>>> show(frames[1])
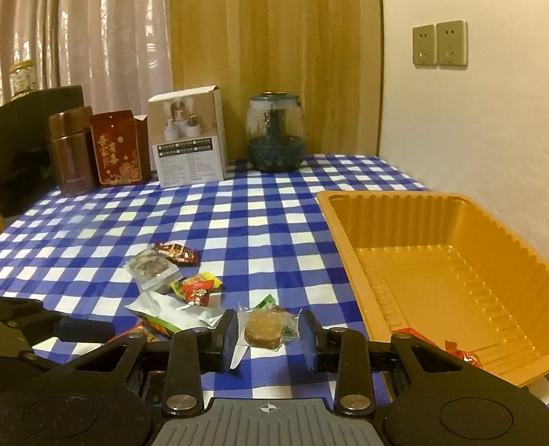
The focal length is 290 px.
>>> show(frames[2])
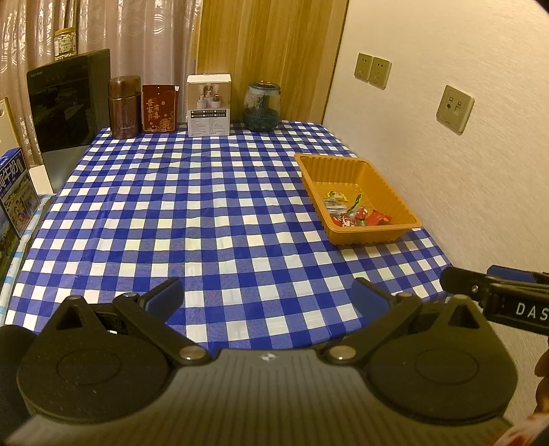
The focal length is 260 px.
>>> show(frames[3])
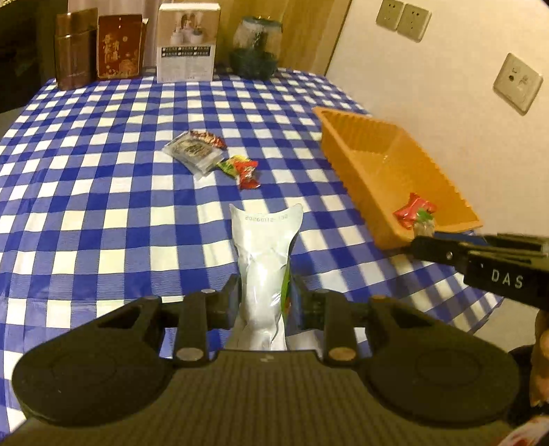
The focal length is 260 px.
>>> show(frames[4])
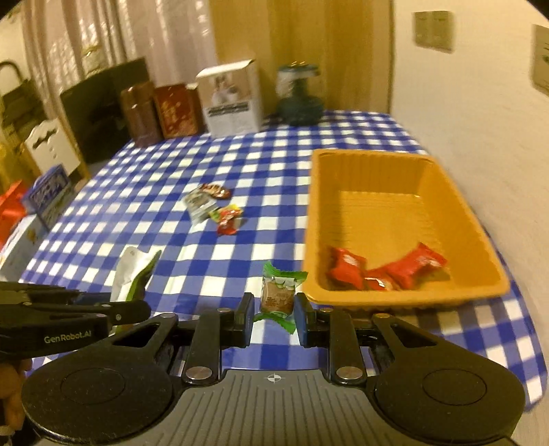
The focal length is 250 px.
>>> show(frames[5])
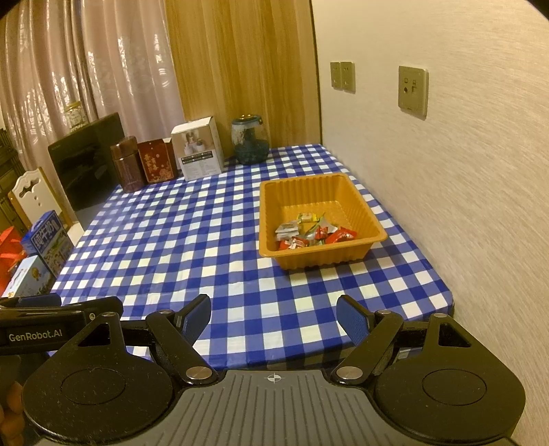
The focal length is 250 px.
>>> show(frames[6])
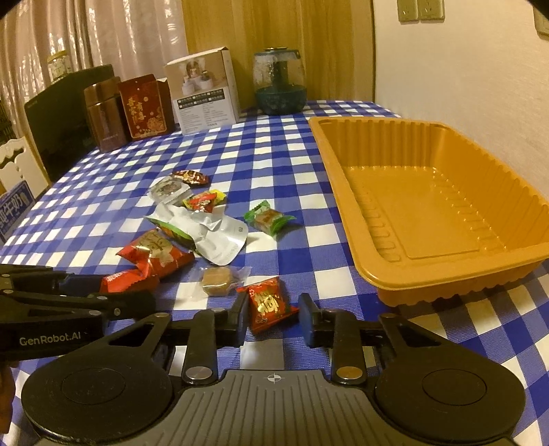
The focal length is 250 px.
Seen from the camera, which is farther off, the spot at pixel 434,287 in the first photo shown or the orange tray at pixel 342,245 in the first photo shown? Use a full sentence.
Between the spot at pixel 434,287 in the first photo shown and the orange tray at pixel 342,245 in the first photo shown, the one lying at greater depth is the spot at pixel 434,287 in the first photo shown.
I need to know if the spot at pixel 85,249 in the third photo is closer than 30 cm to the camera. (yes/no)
Yes
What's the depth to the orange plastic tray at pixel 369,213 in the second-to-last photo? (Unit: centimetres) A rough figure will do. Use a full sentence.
The camera sees the orange plastic tray at pixel 369,213 in the second-to-last photo at a depth of 46 cm.
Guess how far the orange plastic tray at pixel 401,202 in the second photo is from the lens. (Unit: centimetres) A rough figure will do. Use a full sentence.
Looking through the camera, the orange plastic tray at pixel 401,202 in the second photo is about 50 cm away.
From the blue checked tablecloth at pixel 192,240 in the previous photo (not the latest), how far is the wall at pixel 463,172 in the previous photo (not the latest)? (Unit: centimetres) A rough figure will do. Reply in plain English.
Straight-line distance, the blue checked tablecloth at pixel 192,240 in the previous photo (not the latest) to the wall at pixel 463,172 in the previous photo (not the latest): 55 cm.
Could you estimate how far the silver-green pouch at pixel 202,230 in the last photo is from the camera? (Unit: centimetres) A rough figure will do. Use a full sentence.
The distance from the camera to the silver-green pouch at pixel 202,230 in the last photo is 22 cm.
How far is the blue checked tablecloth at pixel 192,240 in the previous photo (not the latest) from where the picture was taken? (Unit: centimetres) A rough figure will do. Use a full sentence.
The image puts the blue checked tablecloth at pixel 192,240 in the previous photo (not the latest) at a depth of 57 cm.
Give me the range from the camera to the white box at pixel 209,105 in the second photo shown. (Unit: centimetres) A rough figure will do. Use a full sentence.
The camera is separated from the white box at pixel 209,105 in the second photo shown by 71 cm.
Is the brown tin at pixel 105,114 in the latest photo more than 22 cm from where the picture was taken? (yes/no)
Yes
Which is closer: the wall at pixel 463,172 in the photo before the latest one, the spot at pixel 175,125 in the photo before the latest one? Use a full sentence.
For the wall at pixel 463,172 in the photo before the latest one versus the spot at pixel 175,125 in the photo before the latest one, closer to the camera is the wall at pixel 463,172 in the photo before the latest one.
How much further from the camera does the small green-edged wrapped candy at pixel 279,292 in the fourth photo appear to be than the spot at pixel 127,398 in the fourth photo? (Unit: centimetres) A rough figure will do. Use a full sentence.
Taking the spot at pixel 127,398 in the fourth photo as the reference, the small green-edged wrapped candy at pixel 279,292 in the fourth photo is farther away by 10 cm.
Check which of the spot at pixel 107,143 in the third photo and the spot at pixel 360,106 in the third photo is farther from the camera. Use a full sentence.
In terms of distance to the camera, between the spot at pixel 107,143 in the third photo and the spot at pixel 360,106 in the third photo the larger belongs to the spot at pixel 360,106 in the third photo.
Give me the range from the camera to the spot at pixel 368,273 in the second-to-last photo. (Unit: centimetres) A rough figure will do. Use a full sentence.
The estimated depth of the spot at pixel 368,273 in the second-to-last photo from the camera is 43 cm.
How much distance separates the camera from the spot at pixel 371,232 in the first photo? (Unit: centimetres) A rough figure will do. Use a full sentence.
Looking through the camera, the spot at pixel 371,232 in the first photo is about 34 cm away.
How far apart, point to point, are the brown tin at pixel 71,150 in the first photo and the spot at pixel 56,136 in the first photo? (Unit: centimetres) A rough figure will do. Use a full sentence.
The segment joining the brown tin at pixel 71,150 in the first photo and the spot at pixel 56,136 in the first photo has a length of 6 cm.
